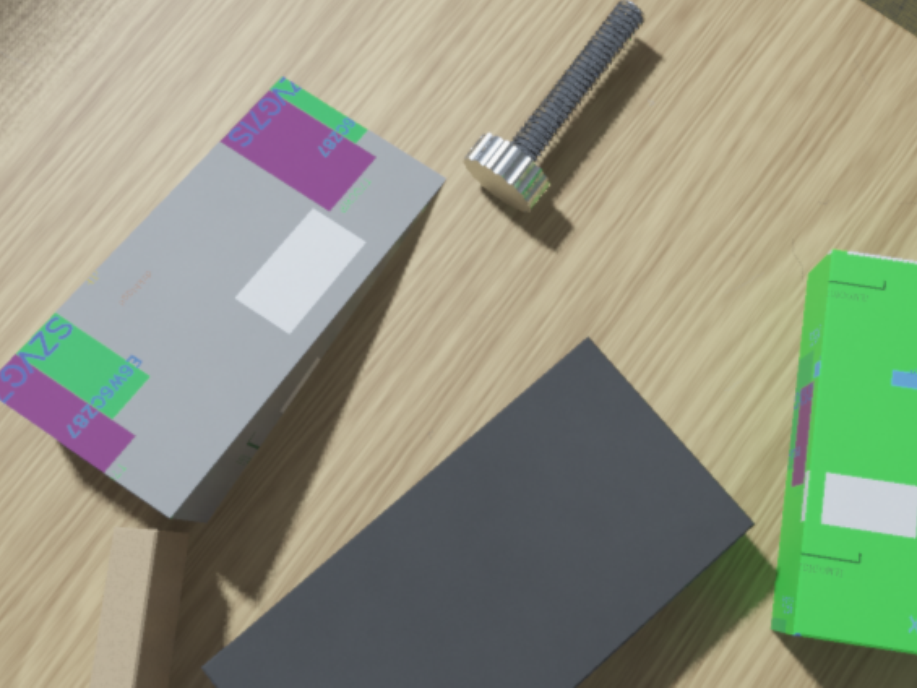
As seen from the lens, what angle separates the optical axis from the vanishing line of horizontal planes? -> approximately 79°
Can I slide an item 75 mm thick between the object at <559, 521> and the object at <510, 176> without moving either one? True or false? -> false
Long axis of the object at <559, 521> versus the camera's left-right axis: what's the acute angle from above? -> approximately 40°
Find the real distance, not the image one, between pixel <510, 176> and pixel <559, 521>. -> approximately 112 mm
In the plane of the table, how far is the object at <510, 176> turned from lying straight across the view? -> approximately 53°
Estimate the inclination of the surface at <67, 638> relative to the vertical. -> approximately 90°
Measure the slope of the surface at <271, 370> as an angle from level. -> approximately 17°
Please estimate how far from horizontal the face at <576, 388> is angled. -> approximately 0°
